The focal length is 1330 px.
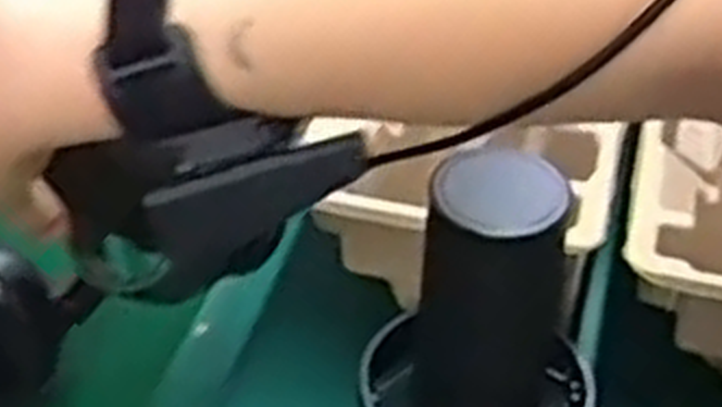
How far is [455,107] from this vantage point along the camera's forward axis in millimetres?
388

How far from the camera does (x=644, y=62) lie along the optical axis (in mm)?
354

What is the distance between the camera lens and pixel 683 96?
14.11 inches

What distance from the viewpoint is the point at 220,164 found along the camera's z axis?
0.421m

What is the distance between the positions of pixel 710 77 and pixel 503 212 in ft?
0.506

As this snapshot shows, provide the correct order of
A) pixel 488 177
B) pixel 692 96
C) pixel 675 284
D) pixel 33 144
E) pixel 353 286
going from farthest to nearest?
pixel 353 286
pixel 675 284
pixel 488 177
pixel 33 144
pixel 692 96

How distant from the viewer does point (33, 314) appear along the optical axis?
0.590 m

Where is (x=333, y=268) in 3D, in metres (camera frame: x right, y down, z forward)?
(-0.013, 0.031, 0.639)

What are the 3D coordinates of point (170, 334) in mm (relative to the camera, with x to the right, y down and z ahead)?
(-94, 65, 661)

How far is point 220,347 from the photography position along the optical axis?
655 mm

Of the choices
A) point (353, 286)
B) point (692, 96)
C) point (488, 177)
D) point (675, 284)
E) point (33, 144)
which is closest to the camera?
point (692, 96)

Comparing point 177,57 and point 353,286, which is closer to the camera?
point 177,57

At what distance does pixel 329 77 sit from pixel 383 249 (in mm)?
224

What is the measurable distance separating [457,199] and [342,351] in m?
0.176

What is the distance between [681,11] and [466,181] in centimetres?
17.0

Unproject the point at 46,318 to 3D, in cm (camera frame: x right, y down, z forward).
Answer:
(-13.9, 5.1, 59.1)

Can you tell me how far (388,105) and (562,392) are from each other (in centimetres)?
22.4

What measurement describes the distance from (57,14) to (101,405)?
29.9cm

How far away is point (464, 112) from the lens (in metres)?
0.389

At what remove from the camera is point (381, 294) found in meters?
0.637

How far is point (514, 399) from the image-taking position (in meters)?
0.566

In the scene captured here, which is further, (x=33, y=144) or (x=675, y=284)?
(x=675, y=284)

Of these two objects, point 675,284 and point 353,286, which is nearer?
point 675,284
